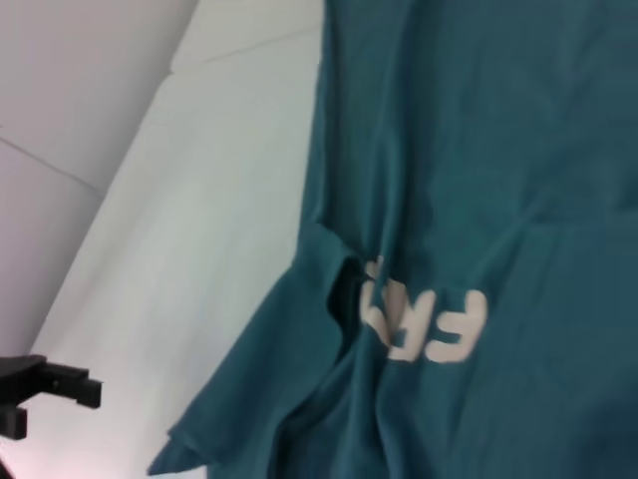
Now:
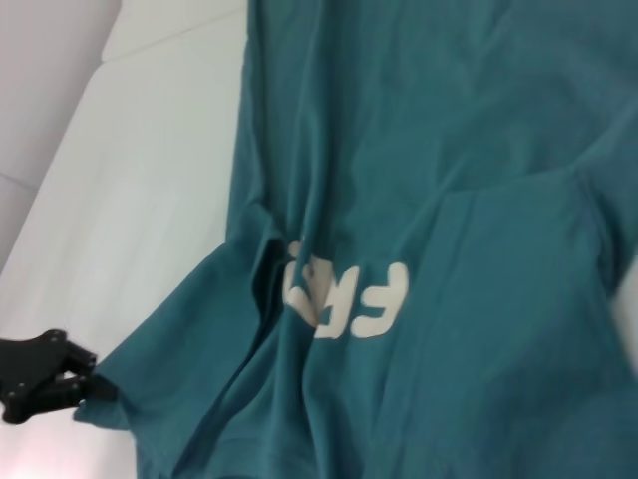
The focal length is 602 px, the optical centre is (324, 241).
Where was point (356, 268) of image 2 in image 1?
[431, 293]
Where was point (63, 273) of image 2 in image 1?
[131, 276]
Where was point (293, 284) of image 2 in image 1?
[372, 304]
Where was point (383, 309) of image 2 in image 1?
[459, 336]
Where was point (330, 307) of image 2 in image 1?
[405, 330]
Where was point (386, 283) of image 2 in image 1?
[462, 310]
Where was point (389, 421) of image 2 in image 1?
[466, 448]
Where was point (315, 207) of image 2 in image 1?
[391, 229]
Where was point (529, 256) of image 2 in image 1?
[618, 295]
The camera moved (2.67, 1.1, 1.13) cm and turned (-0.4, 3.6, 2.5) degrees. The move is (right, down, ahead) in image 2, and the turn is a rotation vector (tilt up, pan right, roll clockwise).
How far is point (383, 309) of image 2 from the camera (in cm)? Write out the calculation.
Match in image 1: (459, 336)
Lens distortion: small
Corrected for the turn = (459, 336) rotated by (0.4, -3.6, -2.5) degrees = (424, 325)
Disparity in x = 424 - 383 = 41 px
Pixels from centre = 424 - 324 = 100 px
Depth = (focal length * move right - pixels from centre * move ahead) / disparity = (602 * 2.67 - 100 * 1.13) / 41 = (1607.34 - 113) / 41 = 1494.34 / 41 = 36.4 cm
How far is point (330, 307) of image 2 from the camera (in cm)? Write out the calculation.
Match in image 1: (405, 330)
Lens distortion: small
Corrected for the turn = (405, 330) rotated by (0.4, -3.6, -2.5) degrees = (370, 322)
Disparity in x = 370 - 330 = 40 px
Pixels from centre = 370 - 324 = 46 px
Depth = (focal length * move right - pixels from centre * move ahead) / disparity = (602 * 2.67 - 46 * 1.13) / 40 = (1607.34 - 51.98) / 40 = 1555.36 / 40 = 38.9 cm
